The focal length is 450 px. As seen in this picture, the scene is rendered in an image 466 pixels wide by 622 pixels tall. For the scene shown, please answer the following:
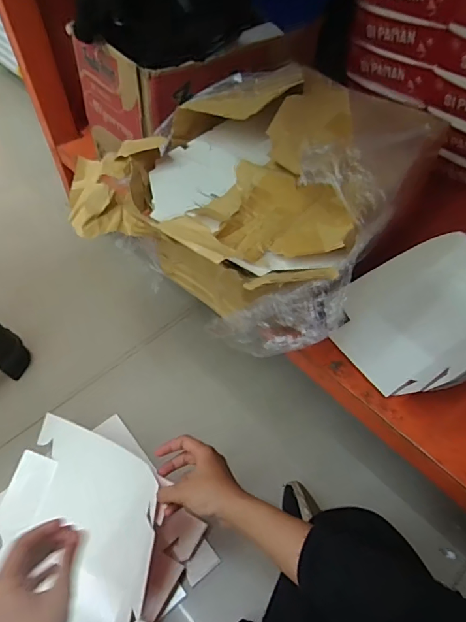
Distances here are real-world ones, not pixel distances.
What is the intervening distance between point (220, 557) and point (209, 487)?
197 millimetres

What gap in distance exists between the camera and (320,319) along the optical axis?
0.52 m

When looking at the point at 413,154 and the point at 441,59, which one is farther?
the point at 441,59

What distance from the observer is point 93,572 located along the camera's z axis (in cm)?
59.8

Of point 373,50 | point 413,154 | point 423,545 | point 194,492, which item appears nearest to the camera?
point 194,492

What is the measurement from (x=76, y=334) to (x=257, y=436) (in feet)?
1.31

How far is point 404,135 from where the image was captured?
555 mm

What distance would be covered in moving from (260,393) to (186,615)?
33.0 centimetres

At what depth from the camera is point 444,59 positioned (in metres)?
0.69

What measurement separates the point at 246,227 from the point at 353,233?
0.404 ft

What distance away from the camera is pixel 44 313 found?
35.62 inches

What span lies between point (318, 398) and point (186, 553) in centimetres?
30.1

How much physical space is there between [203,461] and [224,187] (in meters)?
0.34

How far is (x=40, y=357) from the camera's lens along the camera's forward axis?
2.768 ft

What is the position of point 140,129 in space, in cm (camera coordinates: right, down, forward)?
(-13.9, -27.2, 68.1)

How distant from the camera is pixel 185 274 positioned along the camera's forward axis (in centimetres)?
63.8

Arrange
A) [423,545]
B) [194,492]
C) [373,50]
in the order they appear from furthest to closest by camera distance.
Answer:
[373,50], [423,545], [194,492]

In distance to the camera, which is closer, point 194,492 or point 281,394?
point 194,492

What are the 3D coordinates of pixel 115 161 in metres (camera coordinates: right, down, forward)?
(-0.153, -0.194, 0.590)

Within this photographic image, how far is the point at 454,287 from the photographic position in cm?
63.4

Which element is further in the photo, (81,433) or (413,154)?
(81,433)

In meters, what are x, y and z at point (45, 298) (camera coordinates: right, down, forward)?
(-0.387, -0.026, 0.935)

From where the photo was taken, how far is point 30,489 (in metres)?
0.67
